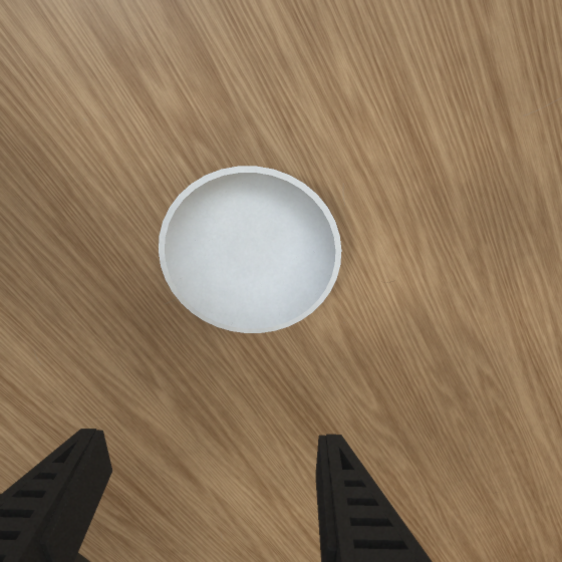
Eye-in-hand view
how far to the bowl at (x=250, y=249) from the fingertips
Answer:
6 inches.
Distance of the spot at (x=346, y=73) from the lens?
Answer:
8 inches.
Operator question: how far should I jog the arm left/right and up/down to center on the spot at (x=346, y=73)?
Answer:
Right by 2 inches and up by 3 inches.
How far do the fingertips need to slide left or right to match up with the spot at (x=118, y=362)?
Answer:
Left by 4 inches.
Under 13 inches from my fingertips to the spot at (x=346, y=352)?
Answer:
Yes.
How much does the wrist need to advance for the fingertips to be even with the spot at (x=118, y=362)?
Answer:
6 inches.
